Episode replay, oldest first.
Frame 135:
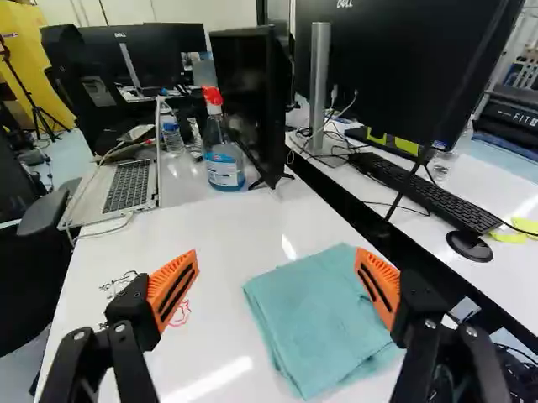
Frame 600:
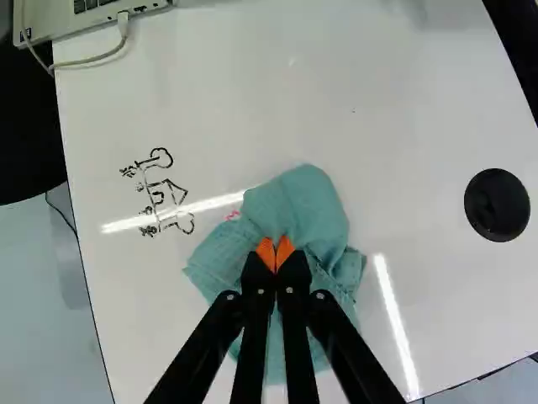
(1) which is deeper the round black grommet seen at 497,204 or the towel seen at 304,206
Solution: The round black grommet.
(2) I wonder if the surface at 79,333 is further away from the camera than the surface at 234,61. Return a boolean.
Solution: True
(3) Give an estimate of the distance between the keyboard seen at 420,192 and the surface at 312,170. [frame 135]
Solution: 32.8 centimetres.
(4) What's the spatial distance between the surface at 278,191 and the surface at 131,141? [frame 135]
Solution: 59.2 centimetres.
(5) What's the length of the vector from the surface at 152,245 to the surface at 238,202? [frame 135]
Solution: 22.8 centimetres.
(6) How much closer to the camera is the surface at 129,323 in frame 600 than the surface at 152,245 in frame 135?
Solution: 21.6 centimetres.
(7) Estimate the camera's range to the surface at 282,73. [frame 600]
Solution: 25.3 centimetres.
